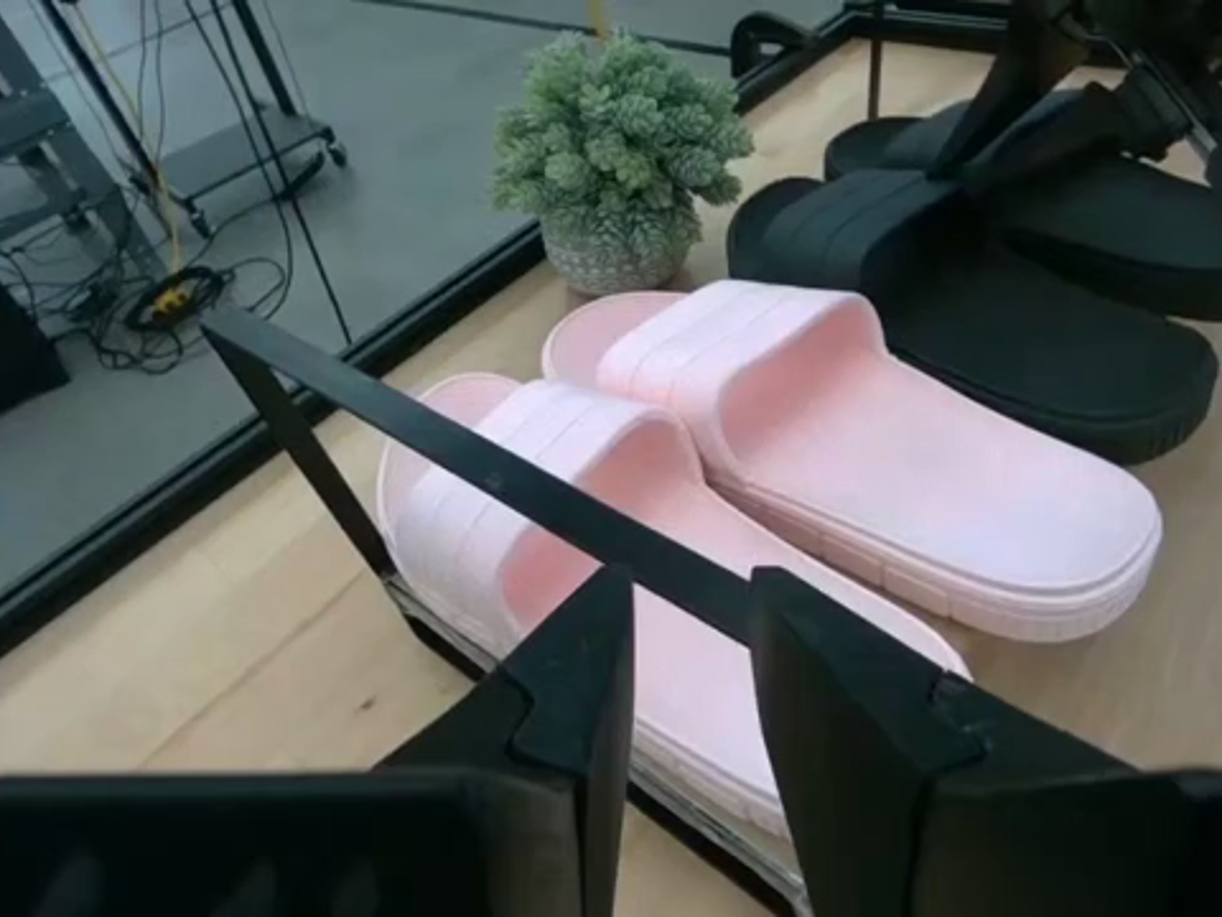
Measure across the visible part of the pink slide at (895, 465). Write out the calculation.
Physical size ~ 23.1 cm
Edge pixels: (636, 293), (1120, 614)
Apparent size = sqrt((1120 - 636)**2 + (614 - 293)**2) = 581 px
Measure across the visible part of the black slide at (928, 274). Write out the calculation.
Physical size ~ 22.4 cm
Edge pixels: (765, 191), (1202, 415)
Apparent size = sqrt((1202 - 765)**2 + (415 - 191)**2) = 491 px
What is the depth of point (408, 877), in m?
0.037
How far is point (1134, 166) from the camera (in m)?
0.403
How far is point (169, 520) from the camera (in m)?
0.437
